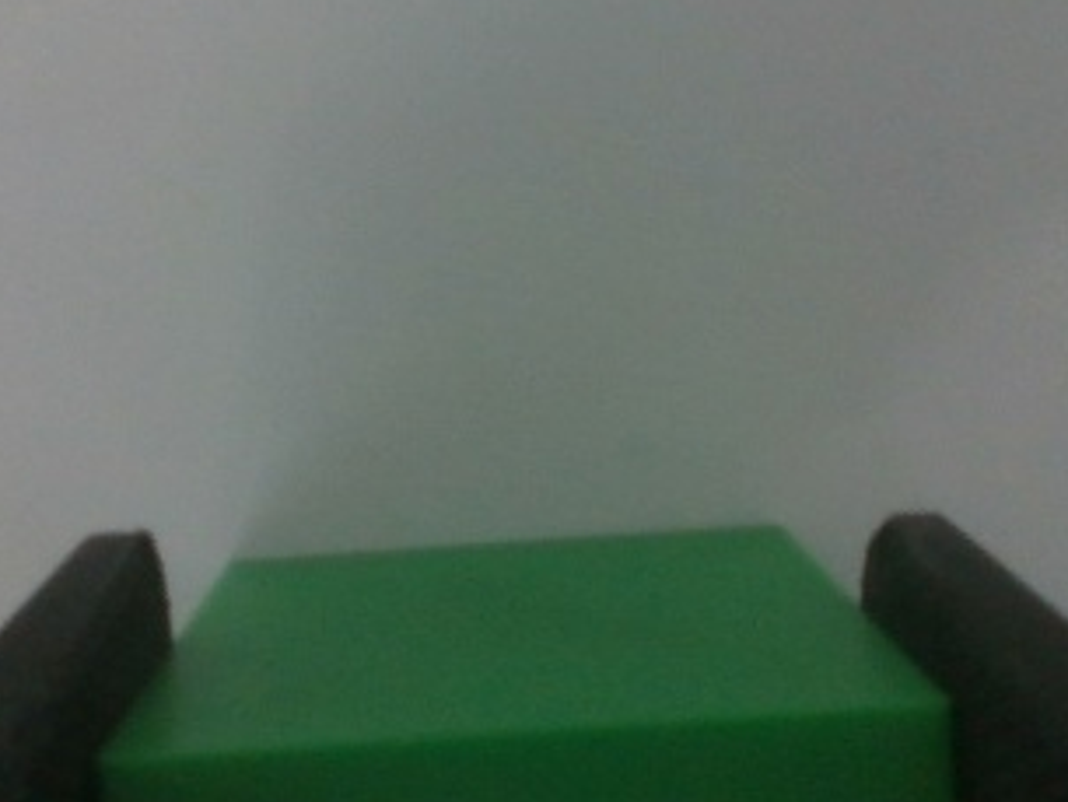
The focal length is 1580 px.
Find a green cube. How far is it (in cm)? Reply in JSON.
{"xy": [614, 712], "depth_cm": 10.0}
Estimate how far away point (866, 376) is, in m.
0.151
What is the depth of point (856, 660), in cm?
11.1
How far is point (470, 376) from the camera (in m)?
0.150
